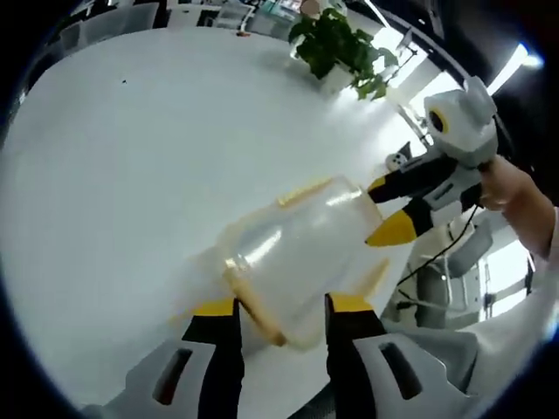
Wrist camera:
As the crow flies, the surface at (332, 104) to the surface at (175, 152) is 479mm.
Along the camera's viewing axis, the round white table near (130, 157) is 162mm out.
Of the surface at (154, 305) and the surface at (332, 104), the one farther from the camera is the surface at (332, 104).
